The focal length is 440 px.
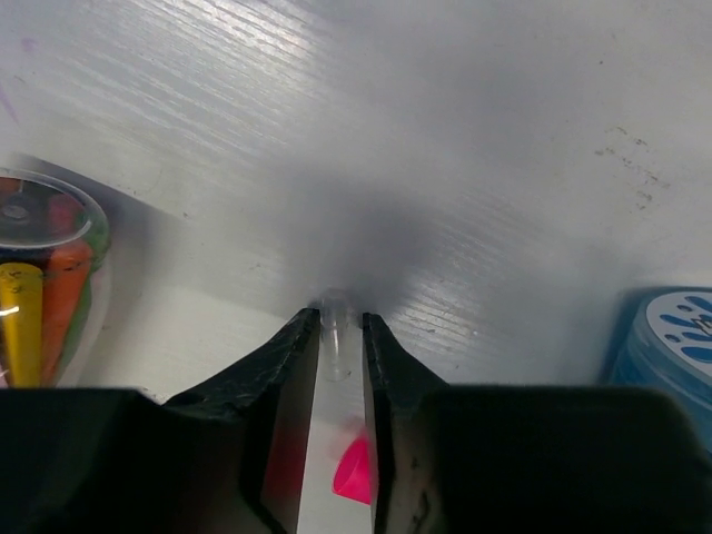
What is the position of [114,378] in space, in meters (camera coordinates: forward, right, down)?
(0.165, -0.092, 0.041)

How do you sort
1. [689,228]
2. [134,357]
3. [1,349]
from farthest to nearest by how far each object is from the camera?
[134,357] → [689,228] → [1,349]

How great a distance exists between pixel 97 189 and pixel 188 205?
28 millimetres

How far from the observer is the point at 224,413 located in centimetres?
6.1

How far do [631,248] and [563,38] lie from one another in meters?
0.069

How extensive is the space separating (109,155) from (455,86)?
0.101 m

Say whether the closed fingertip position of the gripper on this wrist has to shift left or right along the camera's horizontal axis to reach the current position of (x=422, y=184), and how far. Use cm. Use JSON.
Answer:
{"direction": "right", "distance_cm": 2.6}

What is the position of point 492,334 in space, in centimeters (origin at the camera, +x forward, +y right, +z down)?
(15.5, 4.8, 2.2)

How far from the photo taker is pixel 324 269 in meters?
0.144

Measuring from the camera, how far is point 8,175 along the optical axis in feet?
0.388

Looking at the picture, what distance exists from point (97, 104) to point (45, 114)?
0.052ft

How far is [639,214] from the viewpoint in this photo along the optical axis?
135 millimetres

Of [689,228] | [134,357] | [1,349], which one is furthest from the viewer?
[134,357]

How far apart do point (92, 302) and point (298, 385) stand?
6.5 centimetres

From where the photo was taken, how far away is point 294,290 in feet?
0.483

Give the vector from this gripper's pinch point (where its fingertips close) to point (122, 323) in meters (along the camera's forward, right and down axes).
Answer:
(0.004, -0.076, 0.002)

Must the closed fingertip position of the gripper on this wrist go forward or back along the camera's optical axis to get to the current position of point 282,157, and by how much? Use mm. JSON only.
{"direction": "back", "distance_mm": 22}

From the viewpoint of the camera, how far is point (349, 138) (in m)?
0.125

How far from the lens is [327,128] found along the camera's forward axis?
124 mm

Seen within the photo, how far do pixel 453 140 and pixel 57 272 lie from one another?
0.361ft

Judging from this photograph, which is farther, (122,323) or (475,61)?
(122,323)

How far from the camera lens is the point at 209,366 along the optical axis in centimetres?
16.2

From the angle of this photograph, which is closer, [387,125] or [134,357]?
[387,125]

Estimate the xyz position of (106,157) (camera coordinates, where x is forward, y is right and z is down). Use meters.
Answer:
(0.128, -0.074, -0.034)

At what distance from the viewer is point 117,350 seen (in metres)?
0.159

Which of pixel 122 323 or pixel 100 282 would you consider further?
pixel 122 323

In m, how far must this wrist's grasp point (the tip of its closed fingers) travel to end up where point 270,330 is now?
0.025
